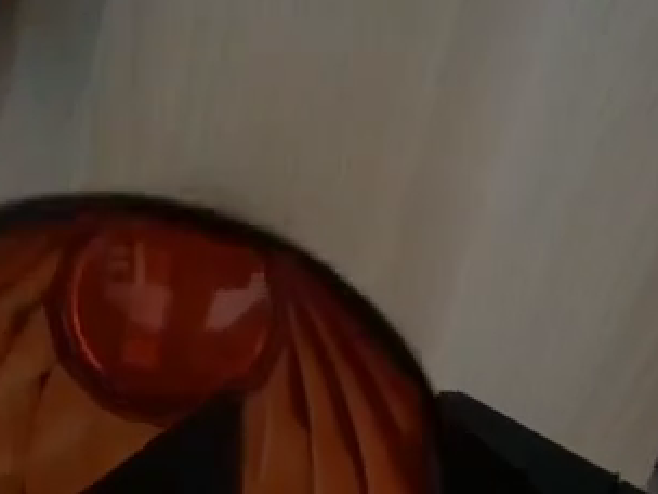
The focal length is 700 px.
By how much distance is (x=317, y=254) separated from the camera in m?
0.20

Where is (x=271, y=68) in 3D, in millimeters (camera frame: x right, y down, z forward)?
(-15, -47, 188)

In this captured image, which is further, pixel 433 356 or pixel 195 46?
pixel 433 356

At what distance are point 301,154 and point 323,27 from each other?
0.03m

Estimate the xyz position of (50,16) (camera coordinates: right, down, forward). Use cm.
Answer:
(-8.4, -6.9, 21.2)

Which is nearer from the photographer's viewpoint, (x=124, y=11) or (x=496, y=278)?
(x=124, y=11)

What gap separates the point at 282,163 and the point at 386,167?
0.03 m

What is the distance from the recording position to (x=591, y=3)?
0.648 feet

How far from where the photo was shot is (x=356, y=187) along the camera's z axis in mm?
199

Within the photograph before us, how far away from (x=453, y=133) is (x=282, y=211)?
0.05 metres

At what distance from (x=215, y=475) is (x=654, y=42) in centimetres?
18.1

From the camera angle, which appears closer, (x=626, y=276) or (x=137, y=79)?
(x=137, y=79)

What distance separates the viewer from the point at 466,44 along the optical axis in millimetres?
195

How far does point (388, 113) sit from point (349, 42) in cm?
2.1

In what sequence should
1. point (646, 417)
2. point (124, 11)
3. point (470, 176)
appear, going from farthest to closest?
1. point (646, 417)
2. point (470, 176)
3. point (124, 11)

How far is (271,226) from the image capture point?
19.7 cm

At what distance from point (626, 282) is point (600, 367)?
2.8cm

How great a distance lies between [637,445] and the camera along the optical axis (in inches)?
9.17

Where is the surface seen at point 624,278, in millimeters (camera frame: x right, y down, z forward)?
(89, 10, 217)

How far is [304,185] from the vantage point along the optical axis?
0.643 ft

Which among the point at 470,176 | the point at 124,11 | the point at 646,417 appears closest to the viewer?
the point at 124,11

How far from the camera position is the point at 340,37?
0.19m

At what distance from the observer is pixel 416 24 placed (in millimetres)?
192
